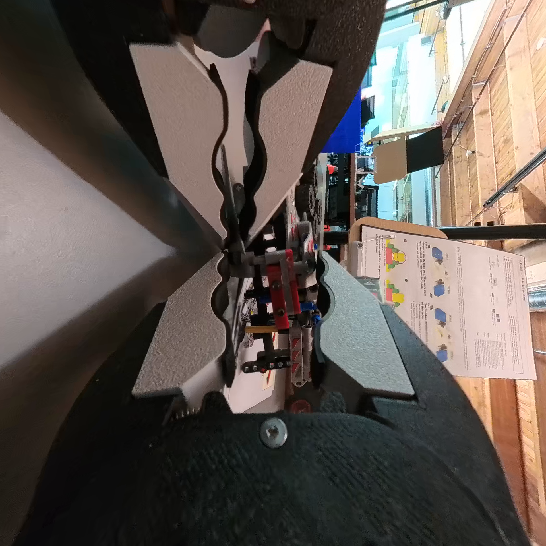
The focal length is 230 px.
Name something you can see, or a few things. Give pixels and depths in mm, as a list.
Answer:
- white tabletop (59, 236): 85 mm
- lego model (283, 298): 138 mm
- clipped instruction sheet (443, 310): 475 mm

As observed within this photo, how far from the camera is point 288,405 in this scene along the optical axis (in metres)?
0.349

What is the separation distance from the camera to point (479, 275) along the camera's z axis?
508mm

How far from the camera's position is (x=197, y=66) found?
0.071 m

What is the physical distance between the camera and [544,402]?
311.1 centimetres

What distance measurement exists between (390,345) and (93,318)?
116 millimetres

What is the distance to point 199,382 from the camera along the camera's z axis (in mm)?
65

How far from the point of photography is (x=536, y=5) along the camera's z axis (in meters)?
3.612

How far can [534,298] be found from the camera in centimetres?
261.6

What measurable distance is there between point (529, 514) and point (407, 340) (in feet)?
21.370

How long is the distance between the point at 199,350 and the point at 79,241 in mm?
68

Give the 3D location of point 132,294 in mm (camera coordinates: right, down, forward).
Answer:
(-70, 11, 113)

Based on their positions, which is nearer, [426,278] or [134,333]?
[134,333]

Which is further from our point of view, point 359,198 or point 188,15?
point 359,198

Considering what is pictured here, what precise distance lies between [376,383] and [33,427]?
0.376 feet

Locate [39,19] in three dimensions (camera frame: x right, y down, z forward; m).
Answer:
(-0.080, -0.087, 0.079)

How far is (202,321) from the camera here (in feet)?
0.269

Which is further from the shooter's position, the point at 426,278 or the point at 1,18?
the point at 426,278
